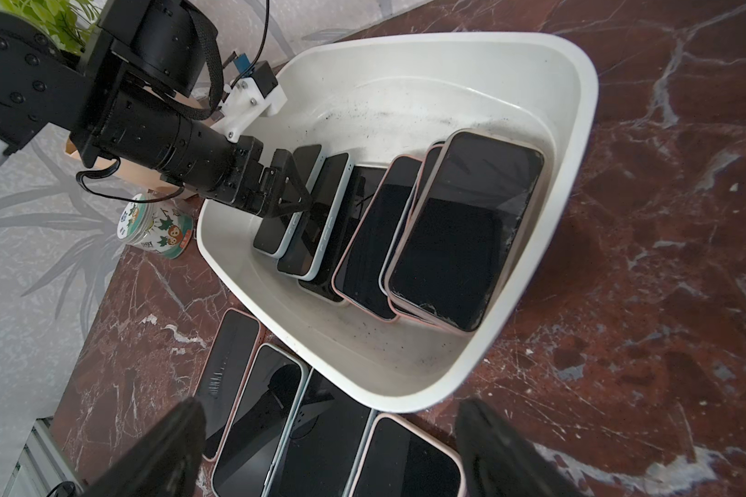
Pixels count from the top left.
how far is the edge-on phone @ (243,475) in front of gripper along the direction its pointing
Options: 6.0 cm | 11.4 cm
11.4 cm
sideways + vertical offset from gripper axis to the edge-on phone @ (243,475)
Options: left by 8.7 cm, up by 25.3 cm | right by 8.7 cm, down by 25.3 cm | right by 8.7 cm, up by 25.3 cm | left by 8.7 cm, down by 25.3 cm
left by 8.7 cm, down by 25.3 cm
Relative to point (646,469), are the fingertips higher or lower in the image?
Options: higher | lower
higher
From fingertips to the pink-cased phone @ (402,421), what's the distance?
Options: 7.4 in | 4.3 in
7.4 in
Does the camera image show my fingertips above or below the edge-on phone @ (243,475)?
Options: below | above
above
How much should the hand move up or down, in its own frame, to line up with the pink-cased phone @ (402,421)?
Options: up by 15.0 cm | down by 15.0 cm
down by 15.0 cm
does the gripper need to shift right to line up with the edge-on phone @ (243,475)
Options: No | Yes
No
